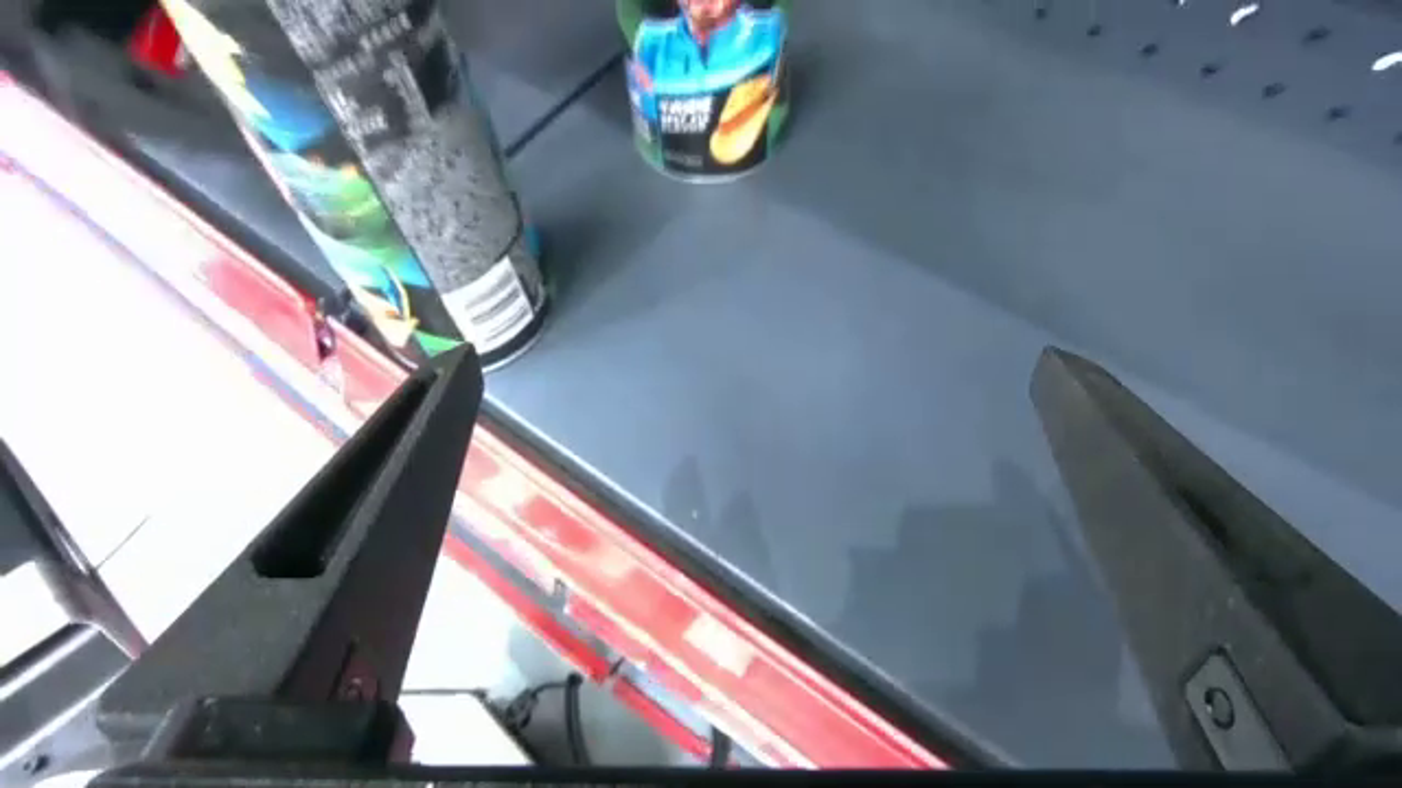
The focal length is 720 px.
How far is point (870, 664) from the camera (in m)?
0.204
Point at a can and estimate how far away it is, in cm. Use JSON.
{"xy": [708, 68], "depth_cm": 24.8}
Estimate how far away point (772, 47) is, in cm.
25.3
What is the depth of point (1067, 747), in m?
0.191
